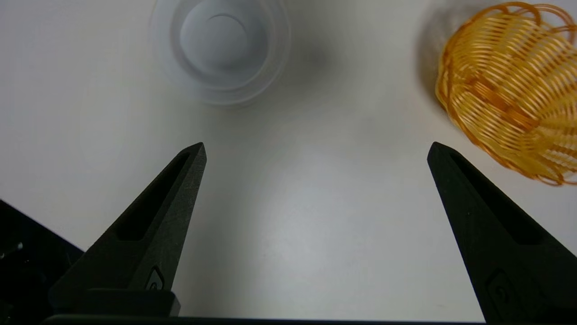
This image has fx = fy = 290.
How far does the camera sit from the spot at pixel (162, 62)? 257 mm
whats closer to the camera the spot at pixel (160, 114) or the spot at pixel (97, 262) The spot at pixel (97, 262)
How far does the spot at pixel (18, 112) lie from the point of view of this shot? 256 mm
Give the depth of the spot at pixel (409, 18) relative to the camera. 266 mm
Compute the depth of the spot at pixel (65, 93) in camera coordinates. 256 mm
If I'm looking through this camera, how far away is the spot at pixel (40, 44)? 248 mm
